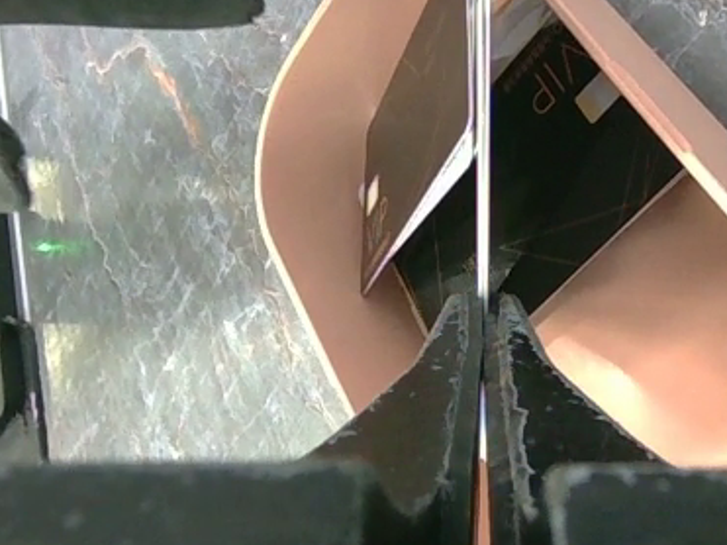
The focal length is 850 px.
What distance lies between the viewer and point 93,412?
0.401 metres

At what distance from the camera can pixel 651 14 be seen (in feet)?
0.631

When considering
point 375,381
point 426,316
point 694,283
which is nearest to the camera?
point 694,283

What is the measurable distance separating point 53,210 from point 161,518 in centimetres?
44.6

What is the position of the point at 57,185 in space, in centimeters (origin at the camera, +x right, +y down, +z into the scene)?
(-15.1, -4.5, 45.1)

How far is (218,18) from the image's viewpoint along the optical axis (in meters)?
0.172

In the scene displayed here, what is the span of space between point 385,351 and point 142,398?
7.11 inches

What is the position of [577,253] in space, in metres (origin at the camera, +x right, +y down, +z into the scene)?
(0.049, -0.004, 0.189)

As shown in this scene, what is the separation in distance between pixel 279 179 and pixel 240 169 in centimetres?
9.1

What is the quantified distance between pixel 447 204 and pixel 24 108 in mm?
354

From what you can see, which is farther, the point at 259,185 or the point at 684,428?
the point at 259,185

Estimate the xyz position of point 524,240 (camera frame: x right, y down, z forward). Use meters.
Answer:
(0.039, -0.008, 0.199)

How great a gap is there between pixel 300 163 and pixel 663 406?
0.387 ft

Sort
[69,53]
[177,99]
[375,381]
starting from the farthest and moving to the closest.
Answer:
[69,53] → [177,99] → [375,381]

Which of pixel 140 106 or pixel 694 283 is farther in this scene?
pixel 140 106

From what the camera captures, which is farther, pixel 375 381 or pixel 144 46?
pixel 144 46

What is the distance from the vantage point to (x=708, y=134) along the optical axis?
157 mm

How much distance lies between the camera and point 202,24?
0.176 m

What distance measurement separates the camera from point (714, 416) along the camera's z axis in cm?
17.3

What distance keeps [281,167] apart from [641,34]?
10.3 cm

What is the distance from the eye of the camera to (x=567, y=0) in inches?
6.57

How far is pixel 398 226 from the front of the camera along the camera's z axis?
0.203 meters

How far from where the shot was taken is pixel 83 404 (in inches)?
16.08
